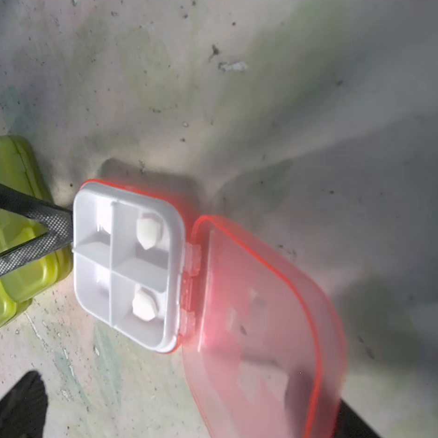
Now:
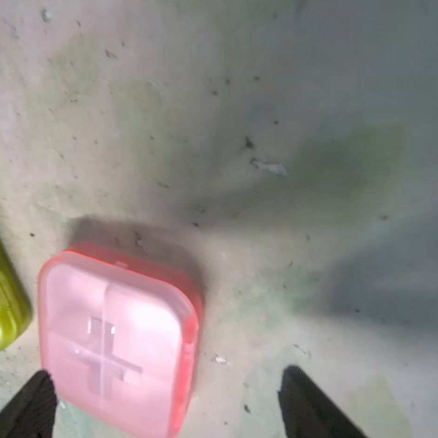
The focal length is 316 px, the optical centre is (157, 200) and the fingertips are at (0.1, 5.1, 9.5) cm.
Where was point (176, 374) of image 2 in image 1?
[171, 282]
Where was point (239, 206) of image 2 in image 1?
[214, 112]
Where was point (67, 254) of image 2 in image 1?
[88, 183]
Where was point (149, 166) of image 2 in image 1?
[145, 96]
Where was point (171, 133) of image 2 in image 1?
[158, 62]
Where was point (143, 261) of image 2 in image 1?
[146, 187]
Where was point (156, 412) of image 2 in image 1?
[157, 325]
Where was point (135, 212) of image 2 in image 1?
[138, 142]
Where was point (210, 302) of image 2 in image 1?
[203, 216]
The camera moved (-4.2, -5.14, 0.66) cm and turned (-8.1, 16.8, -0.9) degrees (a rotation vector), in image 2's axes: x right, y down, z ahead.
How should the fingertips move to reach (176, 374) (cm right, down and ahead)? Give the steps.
In image 1: (171, 282)
Lens distortion: small
Without the rotation = (171, 282) rotated by (8.1, -16.8, 0.9) degrees = (76, 237)
Parallax in y = 237 − 374 = -137 px
Pixels from centre = 237 − 200 = 37 px
Depth = (focal length × move down − pixels from centre × move ahead) / parallax = (316 × (-5.14) − 37 × 0.66) / (-137) = (-1624.24 − 24.42) / (-137) = -1648.66 / (-137) = 12.0 cm
Right of the camera ≈ 0.7 cm
Down from the camera ≈ 6.2 cm
Offset = (right, down, depth) − fingertips = (0.7, 6.2, 12.0) − (0.1, 5.1, 9.5) = (0.6, 1.1, 2.5) cm
Would closing now pinch that exact spot? no
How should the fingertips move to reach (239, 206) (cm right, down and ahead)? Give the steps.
In image 1: (214, 112)
Lens distortion: small
Without the rotation = (214, 112) rotated by (8.1, -16.8, 0.9) degrees = (123, 63)
Parallax in y = 63 − 206 = -143 px
Pixels from centre = 63 − 200 = -137 px
Depth = (focal length × move down − pixels from centre × move ahead) / parallax = (316 × (-5.14) − (-137) × 0.66) / (-143) = (-1624.24 − (-90.42)) / (-143) = -1533.82 / (-143) = 10.7 cm
Right of the camera = (x − centre x) × depth / focal length = (239 − 157) × 10.7 / 316 = 2.8 cm
Down from the camera = (y − centre y) × depth / focal length = (206 − 200) × 10.7 / 316 = 0.2 cm
Offset = (right, down, depth) − fingertips = (2.8, 0.2, 10.7) − (0.1, 5.1, 9.5) = (2.7, -4.9, 1.2) cm
Would closing now pinch that exact spot? no
